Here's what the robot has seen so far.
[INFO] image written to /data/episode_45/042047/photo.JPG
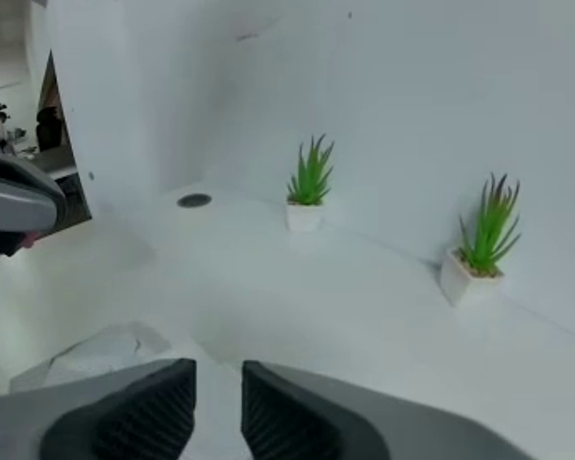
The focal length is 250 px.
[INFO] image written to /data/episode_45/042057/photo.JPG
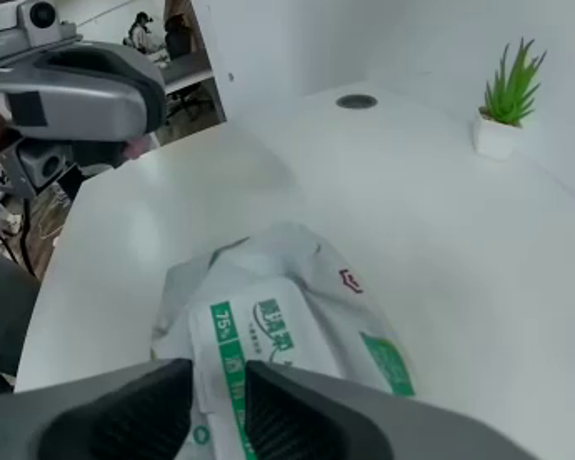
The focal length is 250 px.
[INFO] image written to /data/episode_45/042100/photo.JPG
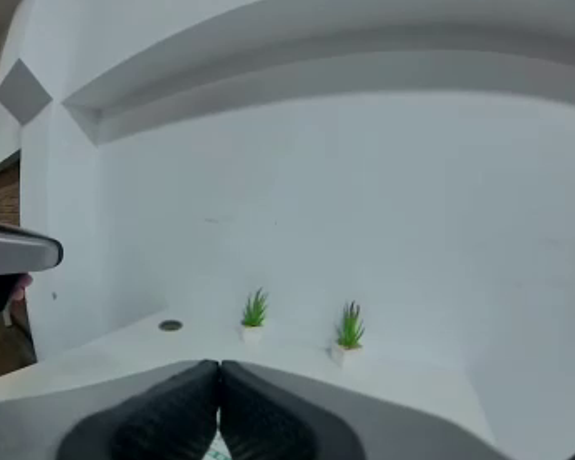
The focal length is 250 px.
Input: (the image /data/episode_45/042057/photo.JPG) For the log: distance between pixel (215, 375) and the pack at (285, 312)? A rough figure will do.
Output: 5 centimeters
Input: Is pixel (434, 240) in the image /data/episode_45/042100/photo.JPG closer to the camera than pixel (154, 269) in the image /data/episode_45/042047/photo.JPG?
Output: no
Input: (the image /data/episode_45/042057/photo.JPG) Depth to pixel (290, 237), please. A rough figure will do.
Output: 17 centimeters
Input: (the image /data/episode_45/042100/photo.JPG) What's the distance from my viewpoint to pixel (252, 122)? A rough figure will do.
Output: 60 centimeters
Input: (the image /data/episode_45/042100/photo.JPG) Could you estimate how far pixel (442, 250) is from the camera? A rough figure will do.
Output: 50 centimeters
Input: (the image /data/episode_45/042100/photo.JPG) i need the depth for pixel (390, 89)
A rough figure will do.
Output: 51 centimeters
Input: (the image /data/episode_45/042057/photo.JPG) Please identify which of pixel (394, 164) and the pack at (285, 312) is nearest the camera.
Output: the pack at (285, 312)
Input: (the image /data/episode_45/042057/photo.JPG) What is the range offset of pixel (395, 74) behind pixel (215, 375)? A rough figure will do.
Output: 31 centimeters
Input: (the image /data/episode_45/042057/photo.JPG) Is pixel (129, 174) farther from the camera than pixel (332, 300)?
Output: yes
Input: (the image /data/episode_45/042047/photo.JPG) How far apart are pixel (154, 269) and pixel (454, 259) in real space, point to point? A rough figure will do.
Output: 35 centimeters
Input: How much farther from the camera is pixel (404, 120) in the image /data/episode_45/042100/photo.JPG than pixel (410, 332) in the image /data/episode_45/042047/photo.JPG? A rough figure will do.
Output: 28 centimeters
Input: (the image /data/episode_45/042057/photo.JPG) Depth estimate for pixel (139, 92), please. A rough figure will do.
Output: 9 centimeters
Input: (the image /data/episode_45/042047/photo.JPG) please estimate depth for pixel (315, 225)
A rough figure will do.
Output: 37 centimeters
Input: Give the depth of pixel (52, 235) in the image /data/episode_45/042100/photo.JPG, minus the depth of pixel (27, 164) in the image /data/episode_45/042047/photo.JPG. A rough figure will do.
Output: 52 centimeters
